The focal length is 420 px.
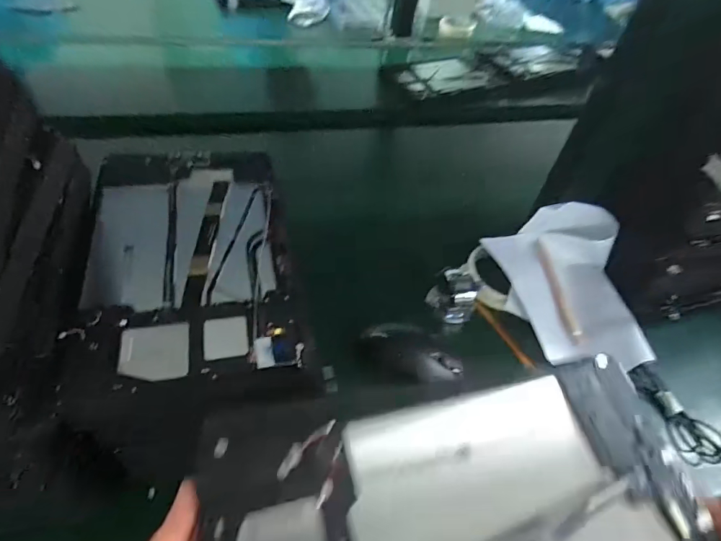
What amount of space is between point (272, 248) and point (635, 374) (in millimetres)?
398

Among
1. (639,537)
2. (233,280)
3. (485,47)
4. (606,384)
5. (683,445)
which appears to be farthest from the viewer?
(485,47)

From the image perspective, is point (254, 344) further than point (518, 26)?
No

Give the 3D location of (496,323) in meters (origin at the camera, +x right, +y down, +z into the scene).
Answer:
(0.155, 0.060, 0.482)

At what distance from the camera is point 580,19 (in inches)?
56.96

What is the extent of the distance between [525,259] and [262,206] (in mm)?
326

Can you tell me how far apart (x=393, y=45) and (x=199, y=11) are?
0.787m

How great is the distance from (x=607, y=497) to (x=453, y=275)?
11.06 inches

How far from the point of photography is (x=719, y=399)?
0.567 metres

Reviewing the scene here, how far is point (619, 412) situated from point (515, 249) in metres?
0.304

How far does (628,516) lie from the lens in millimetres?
210

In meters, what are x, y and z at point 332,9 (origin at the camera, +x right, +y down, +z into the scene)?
(-0.071, -0.655, 1.060)

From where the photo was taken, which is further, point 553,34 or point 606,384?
point 553,34

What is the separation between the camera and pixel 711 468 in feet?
1.325

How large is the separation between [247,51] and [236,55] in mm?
36

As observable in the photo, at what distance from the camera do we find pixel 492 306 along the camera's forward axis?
489mm

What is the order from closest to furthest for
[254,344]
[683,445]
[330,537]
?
[330,537] → [254,344] → [683,445]

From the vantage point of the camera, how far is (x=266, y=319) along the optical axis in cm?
29.9

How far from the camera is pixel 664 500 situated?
21.6 cm

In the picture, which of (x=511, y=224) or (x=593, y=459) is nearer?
(x=593, y=459)

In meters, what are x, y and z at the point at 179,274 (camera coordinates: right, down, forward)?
(-0.135, 0.003, 0.315)

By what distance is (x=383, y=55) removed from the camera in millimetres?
1049

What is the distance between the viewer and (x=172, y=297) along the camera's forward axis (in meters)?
0.301
